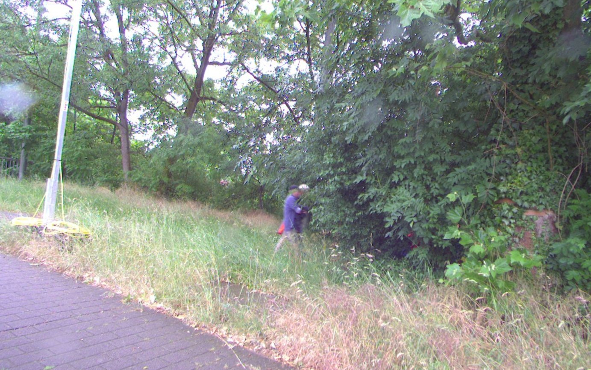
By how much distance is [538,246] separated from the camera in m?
3.93

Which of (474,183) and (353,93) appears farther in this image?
(353,93)

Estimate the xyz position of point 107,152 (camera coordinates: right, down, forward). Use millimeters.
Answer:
(-7187, -1197, 16741)

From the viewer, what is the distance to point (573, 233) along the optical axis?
3.92 m

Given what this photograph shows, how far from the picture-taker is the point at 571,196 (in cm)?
398

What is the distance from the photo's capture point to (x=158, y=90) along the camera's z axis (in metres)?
17.4

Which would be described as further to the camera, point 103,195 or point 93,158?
point 93,158

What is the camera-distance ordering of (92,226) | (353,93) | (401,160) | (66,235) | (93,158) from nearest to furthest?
(401,160), (353,93), (66,235), (92,226), (93,158)

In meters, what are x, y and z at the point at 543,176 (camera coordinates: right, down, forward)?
(2.42, -0.08, 3.96)

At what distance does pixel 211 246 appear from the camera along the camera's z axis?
678 centimetres

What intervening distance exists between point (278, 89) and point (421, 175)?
77.6 inches

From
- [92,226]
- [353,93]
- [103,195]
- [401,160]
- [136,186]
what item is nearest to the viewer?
[401,160]

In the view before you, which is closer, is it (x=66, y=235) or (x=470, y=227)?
(x=470, y=227)

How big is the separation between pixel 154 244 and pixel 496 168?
4.88 m

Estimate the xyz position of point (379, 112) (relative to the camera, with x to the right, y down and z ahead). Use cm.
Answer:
(88, -73, 438)

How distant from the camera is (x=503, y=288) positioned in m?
3.41

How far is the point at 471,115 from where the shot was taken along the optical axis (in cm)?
545

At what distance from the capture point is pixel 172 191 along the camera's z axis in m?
16.7

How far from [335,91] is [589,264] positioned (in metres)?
3.09

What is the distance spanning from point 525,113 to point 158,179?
12.7 m

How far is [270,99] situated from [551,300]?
1516 centimetres

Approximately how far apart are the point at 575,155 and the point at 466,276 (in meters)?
1.69

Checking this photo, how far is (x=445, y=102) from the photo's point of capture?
4449mm
